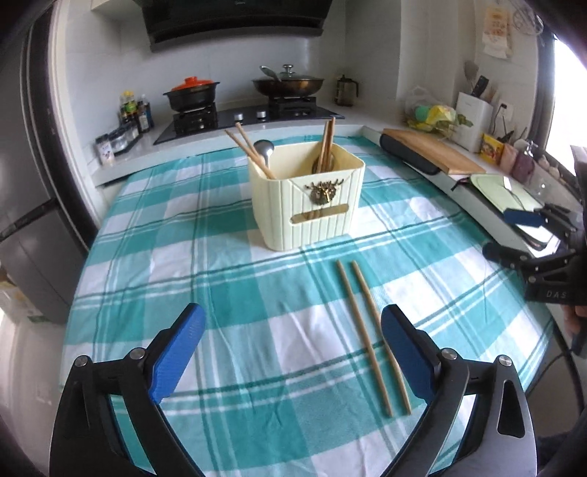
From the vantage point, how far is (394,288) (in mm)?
297

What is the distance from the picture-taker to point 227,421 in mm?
173

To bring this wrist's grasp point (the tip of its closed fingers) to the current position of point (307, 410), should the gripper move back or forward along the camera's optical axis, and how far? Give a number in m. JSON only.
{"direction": "forward", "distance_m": 0.055}

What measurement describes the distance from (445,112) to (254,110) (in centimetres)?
82.7

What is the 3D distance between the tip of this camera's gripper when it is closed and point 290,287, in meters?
0.17

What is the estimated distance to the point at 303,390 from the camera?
0.664ft

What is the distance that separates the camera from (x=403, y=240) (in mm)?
371

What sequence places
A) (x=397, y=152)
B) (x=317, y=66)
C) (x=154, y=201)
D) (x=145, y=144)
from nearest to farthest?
(x=154, y=201) < (x=397, y=152) < (x=145, y=144) < (x=317, y=66)

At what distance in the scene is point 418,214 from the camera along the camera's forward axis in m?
0.42

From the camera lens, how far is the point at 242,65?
90.2 cm

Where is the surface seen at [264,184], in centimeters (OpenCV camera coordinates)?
(-3.5, -7.4, 27.9)

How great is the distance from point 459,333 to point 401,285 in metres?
0.12

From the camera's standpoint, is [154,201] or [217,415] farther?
[154,201]

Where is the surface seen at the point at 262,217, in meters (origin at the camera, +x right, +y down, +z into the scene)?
(-0.043, -0.038, 0.333)

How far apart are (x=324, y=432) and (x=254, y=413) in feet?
0.24

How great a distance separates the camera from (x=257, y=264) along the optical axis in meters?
0.33

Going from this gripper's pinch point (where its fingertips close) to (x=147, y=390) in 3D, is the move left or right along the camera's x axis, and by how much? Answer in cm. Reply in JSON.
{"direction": "left", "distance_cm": 4.6}

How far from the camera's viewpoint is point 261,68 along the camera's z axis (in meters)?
0.54

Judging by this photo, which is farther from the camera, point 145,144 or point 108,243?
point 145,144

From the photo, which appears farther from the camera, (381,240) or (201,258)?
(381,240)

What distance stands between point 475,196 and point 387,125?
55.3 centimetres

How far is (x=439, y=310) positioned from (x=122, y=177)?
3.027ft

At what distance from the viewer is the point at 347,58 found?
3.131ft

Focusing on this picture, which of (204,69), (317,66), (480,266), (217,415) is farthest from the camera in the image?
(317,66)

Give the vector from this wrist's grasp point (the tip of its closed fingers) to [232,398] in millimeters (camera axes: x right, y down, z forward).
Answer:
(-62, 130, 62)

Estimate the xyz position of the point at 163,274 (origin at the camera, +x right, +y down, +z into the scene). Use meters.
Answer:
(-0.202, 0.050, 0.314)

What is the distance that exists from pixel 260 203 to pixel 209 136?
1.611 feet
